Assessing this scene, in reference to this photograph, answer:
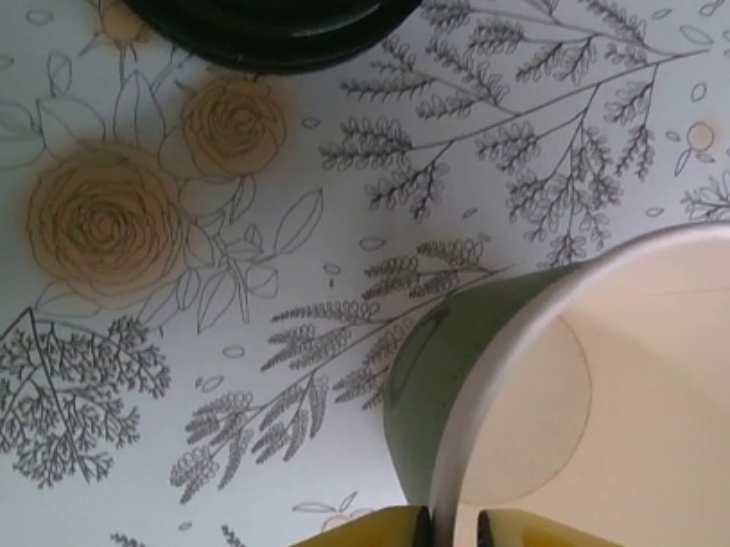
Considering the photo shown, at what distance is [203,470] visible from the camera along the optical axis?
0.195 metres

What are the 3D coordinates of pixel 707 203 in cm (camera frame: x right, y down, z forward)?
(10.7, -2.2, 20.8)

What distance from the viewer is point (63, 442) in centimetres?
19.1

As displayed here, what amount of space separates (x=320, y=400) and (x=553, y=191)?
0.091 m

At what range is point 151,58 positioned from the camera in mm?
190

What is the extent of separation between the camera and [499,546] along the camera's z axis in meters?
0.076

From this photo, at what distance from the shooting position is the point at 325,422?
19.8 cm

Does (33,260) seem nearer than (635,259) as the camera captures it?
No

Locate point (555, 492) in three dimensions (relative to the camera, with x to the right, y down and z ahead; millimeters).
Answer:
(52, 60, 185)

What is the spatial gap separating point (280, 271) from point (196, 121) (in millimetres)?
46

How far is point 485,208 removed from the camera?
201 millimetres

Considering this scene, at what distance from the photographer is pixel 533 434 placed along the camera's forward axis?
7.31 inches

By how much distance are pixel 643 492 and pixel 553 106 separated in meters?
0.111

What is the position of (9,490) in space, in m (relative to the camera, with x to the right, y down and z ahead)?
(-0.092, 0.056, 0.190)

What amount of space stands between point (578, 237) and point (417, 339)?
5.9 cm

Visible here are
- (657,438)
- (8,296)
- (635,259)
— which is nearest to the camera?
(635,259)

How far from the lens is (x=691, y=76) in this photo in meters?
0.206

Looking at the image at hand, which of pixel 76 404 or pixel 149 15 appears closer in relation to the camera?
pixel 149 15

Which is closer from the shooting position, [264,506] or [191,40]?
[191,40]

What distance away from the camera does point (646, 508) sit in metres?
0.154

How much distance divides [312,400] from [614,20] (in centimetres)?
14.2

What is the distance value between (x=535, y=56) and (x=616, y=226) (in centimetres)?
5.6

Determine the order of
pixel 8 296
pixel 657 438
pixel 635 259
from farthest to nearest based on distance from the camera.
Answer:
pixel 8 296 → pixel 657 438 → pixel 635 259
